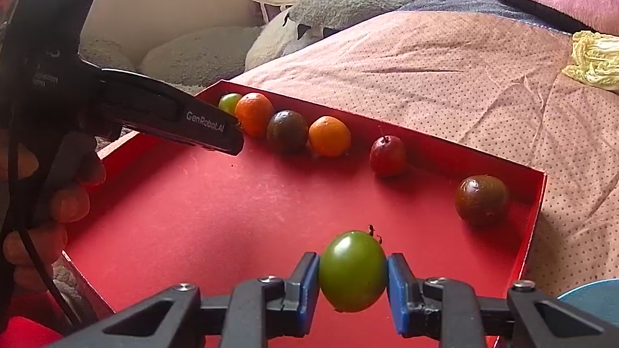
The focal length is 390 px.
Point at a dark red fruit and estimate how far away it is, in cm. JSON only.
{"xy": [387, 156], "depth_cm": 29.5}
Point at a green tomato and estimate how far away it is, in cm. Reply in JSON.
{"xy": [353, 264], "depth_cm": 12.7}
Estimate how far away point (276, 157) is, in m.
0.336
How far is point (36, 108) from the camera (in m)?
0.114
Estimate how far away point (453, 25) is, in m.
0.514
